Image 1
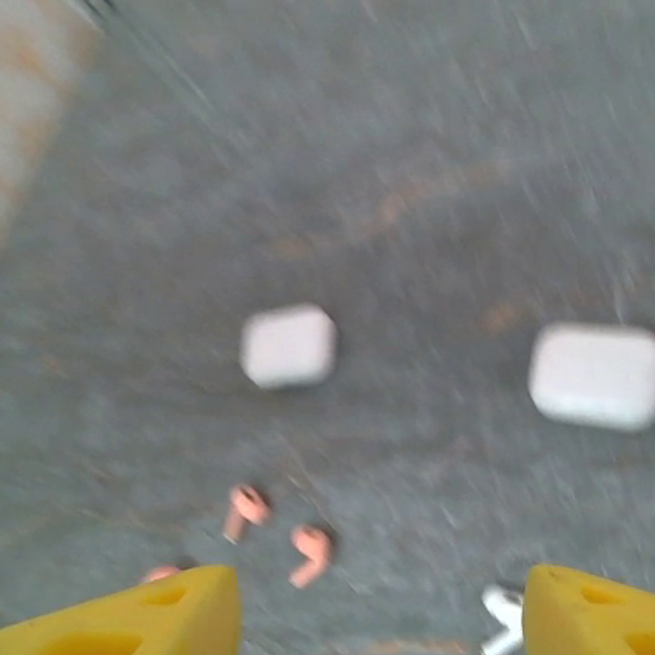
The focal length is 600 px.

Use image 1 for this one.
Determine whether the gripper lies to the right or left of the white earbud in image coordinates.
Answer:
left
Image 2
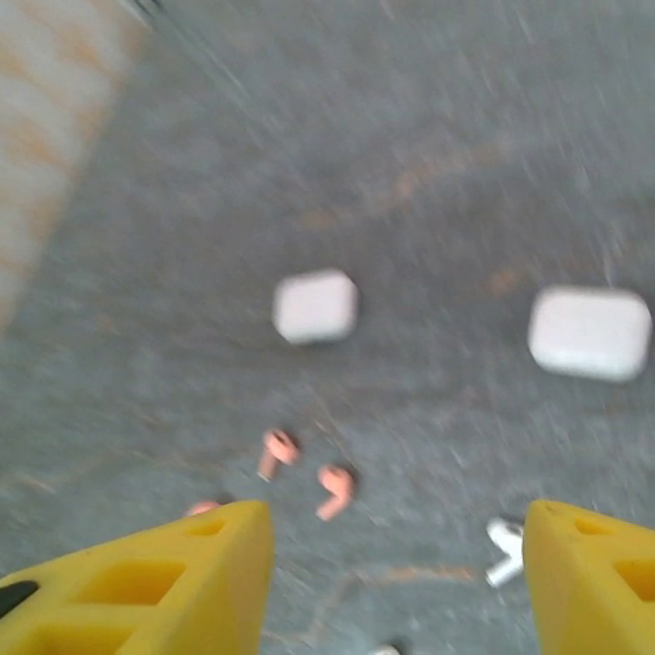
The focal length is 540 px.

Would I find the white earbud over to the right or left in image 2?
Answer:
right
